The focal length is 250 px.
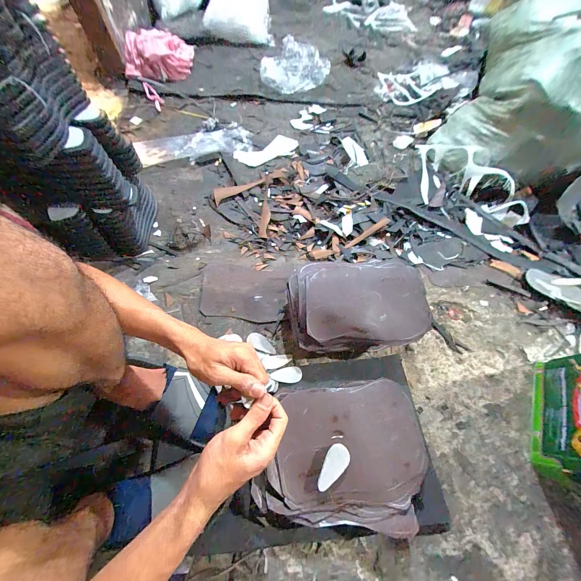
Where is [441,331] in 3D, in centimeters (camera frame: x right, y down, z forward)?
(36.8, 9.8, 60.7)

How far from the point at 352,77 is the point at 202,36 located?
0.94 m

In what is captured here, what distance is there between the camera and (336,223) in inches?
30.95

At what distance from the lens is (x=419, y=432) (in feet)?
1.50

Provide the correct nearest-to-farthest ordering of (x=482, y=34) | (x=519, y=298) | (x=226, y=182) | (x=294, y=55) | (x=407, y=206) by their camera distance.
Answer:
(x=519, y=298) < (x=407, y=206) < (x=226, y=182) < (x=294, y=55) < (x=482, y=34)

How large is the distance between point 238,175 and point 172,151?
26.5cm

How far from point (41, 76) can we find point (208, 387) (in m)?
0.65

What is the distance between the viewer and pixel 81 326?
206 millimetres

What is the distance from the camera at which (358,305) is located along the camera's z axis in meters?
0.54

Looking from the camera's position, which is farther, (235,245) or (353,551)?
(235,245)

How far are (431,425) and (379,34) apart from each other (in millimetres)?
1813

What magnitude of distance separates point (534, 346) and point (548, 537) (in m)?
0.36

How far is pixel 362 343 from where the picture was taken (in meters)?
0.52

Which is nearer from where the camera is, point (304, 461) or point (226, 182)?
point (304, 461)

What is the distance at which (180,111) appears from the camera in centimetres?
102.9

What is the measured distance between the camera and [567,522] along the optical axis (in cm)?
44.6

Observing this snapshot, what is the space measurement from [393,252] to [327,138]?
0.55 m

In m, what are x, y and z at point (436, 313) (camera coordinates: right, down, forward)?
(0.365, 0.057, 0.626)

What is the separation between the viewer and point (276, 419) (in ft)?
1.02

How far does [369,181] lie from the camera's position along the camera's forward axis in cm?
84.0

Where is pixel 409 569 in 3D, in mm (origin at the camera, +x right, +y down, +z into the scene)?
(198, 462, 413)

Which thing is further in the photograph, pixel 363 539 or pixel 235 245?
pixel 235 245

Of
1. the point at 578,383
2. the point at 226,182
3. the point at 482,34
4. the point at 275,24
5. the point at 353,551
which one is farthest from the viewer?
the point at 275,24
